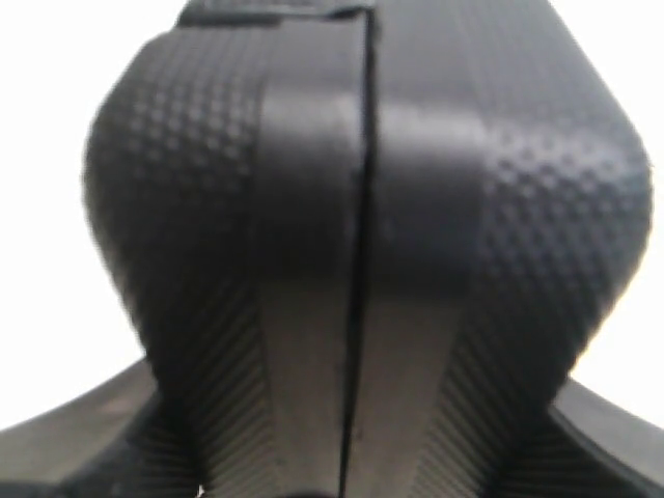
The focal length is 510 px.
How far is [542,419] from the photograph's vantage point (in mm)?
67

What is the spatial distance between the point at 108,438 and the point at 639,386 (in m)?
0.361

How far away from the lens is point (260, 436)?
65 mm

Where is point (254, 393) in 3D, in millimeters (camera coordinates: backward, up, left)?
(-65, -21, 10)

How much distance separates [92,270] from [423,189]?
266mm

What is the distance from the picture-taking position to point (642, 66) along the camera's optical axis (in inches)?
18.93

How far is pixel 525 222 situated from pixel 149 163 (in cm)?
3.5

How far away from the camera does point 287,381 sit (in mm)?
62

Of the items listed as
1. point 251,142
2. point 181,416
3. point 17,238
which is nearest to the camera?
point 251,142

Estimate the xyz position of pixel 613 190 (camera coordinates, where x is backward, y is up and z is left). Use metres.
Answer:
(-0.048, 0.004, -0.026)

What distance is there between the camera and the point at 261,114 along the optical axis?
0.047 meters

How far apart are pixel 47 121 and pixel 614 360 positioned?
0.407m

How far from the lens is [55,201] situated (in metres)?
0.296

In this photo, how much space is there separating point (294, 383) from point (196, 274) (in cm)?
2.1

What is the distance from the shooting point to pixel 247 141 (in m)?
0.047

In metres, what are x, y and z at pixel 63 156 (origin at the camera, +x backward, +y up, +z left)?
(-0.322, 0.045, 0.167)

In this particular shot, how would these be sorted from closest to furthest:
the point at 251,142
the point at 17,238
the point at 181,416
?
the point at 251,142 → the point at 181,416 → the point at 17,238

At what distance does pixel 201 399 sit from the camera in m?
0.066

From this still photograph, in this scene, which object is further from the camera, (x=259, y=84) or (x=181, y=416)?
(x=181, y=416)

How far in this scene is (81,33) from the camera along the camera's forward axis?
0.430m

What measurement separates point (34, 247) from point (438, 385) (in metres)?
0.271

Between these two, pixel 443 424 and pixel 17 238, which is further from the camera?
pixel 17 238

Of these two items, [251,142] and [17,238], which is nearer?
[251,142]
